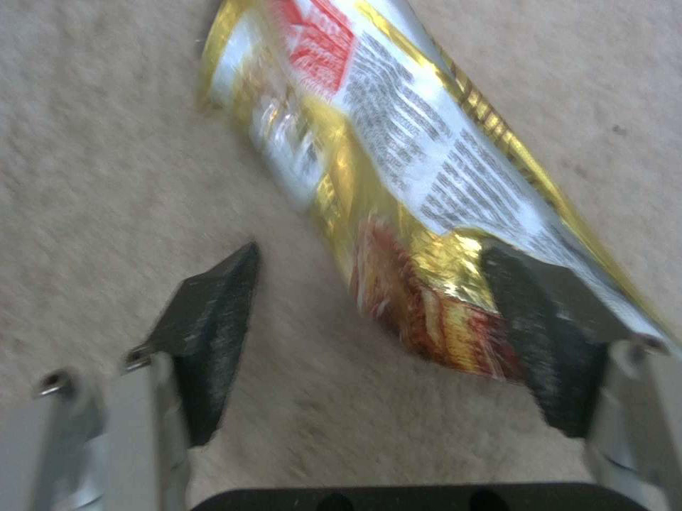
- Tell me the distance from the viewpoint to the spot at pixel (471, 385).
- 13.4 cm
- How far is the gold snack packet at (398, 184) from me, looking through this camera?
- 11.7 cm
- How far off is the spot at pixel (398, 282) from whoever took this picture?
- 11.9 cm
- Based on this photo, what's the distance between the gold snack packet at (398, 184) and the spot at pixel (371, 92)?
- 2.5 cm
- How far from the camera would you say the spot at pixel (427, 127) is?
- 11.5 cm
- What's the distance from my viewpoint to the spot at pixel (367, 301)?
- 12.5 cm
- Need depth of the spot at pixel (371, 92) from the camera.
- 11.7 cm
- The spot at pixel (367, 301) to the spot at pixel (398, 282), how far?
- 1.3 cm
